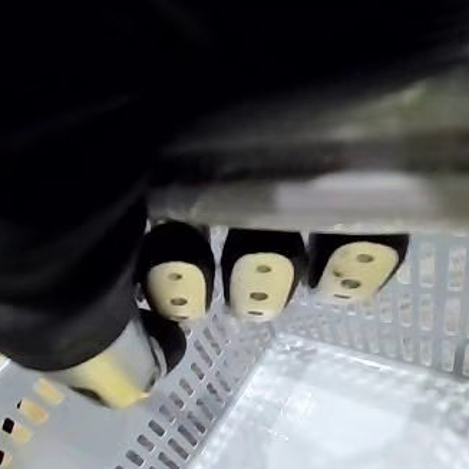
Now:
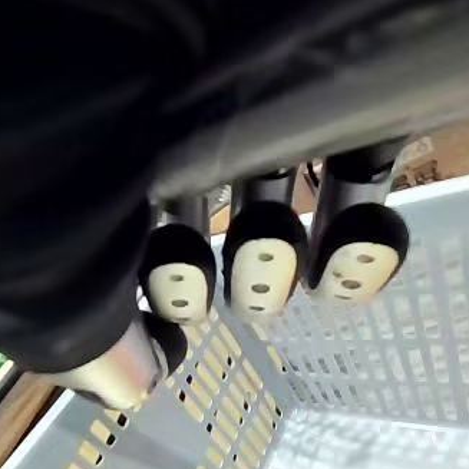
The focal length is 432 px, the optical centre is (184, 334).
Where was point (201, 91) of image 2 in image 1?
on the gripper
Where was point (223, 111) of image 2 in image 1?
on the gripper
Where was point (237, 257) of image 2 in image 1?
on the gripper
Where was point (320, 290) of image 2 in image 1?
on the gripper
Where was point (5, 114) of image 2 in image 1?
on the gripper
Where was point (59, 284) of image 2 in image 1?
on the gripper
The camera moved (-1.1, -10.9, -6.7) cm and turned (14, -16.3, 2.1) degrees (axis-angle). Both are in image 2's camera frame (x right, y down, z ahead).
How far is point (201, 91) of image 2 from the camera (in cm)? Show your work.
In image 1: it moves with the camera, so can't triangulate
Depth ~ 5.8 cm
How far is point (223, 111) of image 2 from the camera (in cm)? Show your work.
In image 1: it moves with the camera, so can't triangulate
Depth ~ 5.9 cm
